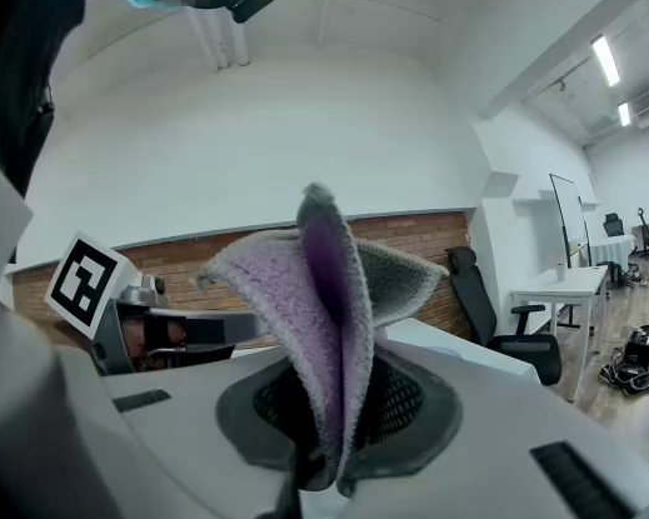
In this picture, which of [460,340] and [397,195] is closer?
[460,340]

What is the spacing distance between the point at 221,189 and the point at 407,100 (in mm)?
1441

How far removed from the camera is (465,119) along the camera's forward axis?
0.943 metres

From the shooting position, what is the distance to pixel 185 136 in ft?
2.944

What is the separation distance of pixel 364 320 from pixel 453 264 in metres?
1.278

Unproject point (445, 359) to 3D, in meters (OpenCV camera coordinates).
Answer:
(0.057, 0.050, 0.075)

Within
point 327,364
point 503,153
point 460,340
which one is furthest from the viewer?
point 503,153

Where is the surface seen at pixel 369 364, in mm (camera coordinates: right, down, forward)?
(19, 47, 78)

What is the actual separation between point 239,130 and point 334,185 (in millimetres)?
666

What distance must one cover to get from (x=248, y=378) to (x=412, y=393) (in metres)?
0.065

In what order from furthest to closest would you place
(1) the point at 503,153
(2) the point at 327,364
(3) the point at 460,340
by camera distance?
(1) the point at 503,153
(3) the point at 460,340
(2) the point at 327,364

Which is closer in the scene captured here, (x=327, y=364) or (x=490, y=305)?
(x=327, y=364)

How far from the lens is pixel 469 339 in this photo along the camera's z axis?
3.827ft

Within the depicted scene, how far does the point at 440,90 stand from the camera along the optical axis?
110.3 cm

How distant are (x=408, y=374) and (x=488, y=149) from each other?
1.575 metres

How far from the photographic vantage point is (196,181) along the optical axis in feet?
2.976

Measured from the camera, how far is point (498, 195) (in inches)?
40.77

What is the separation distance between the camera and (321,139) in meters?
0.987

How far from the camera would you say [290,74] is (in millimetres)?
984

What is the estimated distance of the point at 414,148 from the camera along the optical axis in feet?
3.446

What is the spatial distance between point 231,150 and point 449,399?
1240mm

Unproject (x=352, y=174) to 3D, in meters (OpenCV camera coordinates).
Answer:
(0.150, -0.483, 1.000)

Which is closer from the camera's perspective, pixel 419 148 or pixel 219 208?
pixel 219 208
